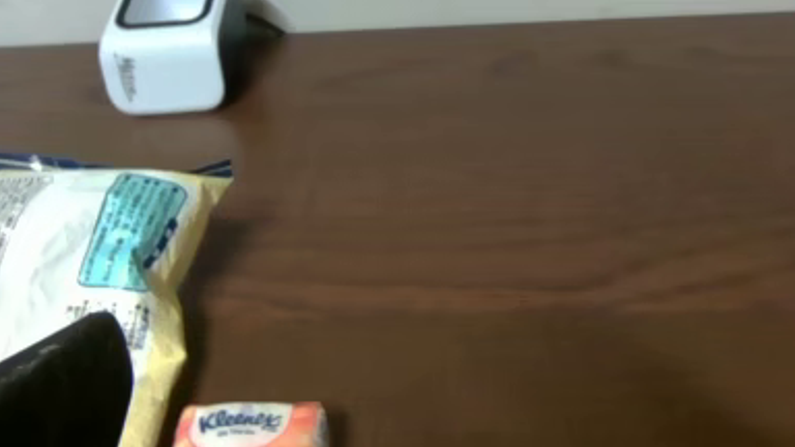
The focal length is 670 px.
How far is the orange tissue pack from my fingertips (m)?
0.168 m
